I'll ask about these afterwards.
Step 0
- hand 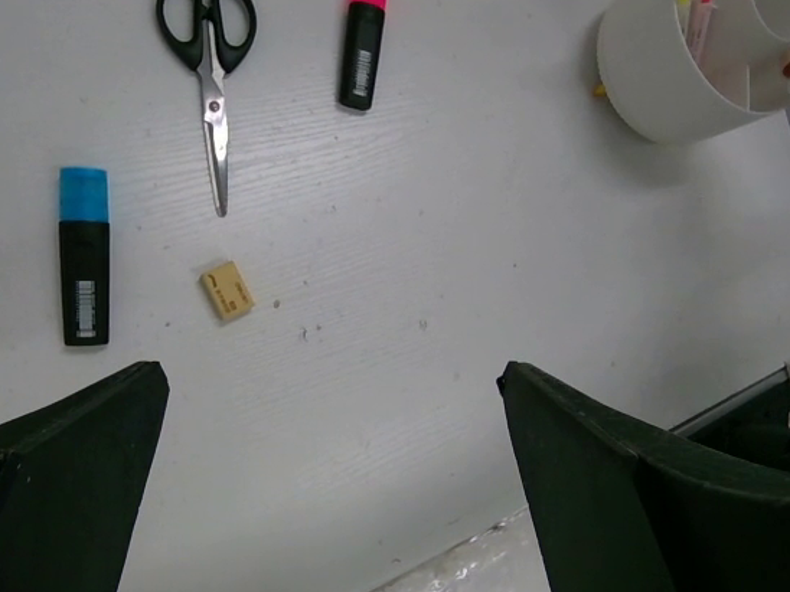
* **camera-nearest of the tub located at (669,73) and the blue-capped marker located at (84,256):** the blue-capped marker
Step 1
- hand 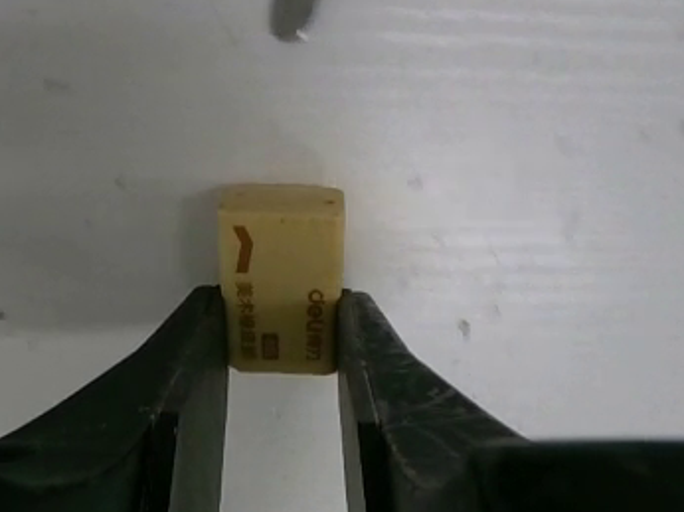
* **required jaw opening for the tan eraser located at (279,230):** 2.1 cm
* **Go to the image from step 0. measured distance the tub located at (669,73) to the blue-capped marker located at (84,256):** 42.4 cm
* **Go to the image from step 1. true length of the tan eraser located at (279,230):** 3.4 cm
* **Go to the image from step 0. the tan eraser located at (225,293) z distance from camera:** 35.4 cm
